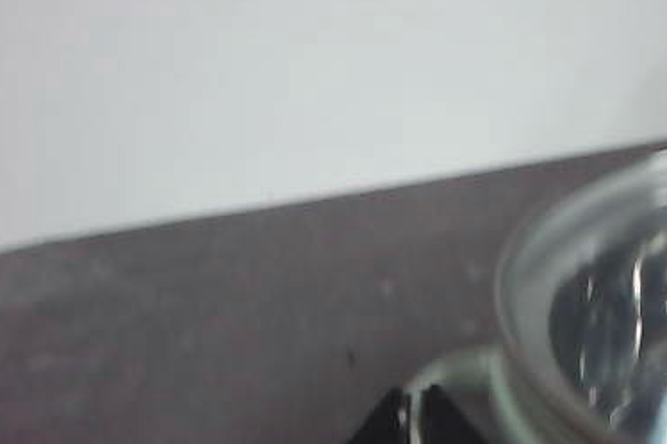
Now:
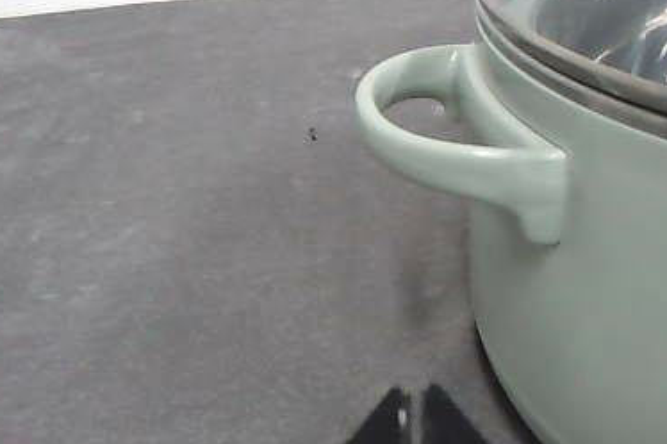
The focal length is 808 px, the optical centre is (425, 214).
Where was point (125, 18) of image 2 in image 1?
[173, 234]
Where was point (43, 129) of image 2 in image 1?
[102, 360]
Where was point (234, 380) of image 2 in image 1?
out of view
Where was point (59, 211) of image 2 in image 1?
out of view
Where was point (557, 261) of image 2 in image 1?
out of view
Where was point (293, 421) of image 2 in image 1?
out of view
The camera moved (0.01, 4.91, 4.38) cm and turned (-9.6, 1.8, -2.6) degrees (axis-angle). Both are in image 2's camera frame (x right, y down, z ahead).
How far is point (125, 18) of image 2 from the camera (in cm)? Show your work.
Same point in image 1: (173, 234)
Lens distortion: small
Corrected for the turn = (173, 234) rotated by (9.6, -1.8, 2.6) degrees = (144, 85)
Disparity in y = 85 - 18 = 67 px
Pixels from centre = 85 - 214 = -129 px
Depth = (focal length * move down - pixels from centre * move ahead) / disparity = (808 * 4.91 - (-129) * 4.38) / 67 = (3967.28 - (-565.02)) / 67 = 4532.3 / 67 = 67.6 cm
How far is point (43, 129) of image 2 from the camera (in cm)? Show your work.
Same point in image 1: (102, 360)
Lens distortion: small
Corrected for the turn = (102, 360) rotated by (9.6, -1.8, 2.6) degrees = (74, 209)
Disparity in y = 209 - 129 = 80 px
Pixels from centre = 209 - 214 = -5 px
Depth = (focal length * move down - pixels from centre * move ahead) / disparity = (808 * 4.91 - (-5) * 4.38) / 80 = (3967.28 - (-21.9)) / 80 = 3989.18 / 80 = 49.9 cm
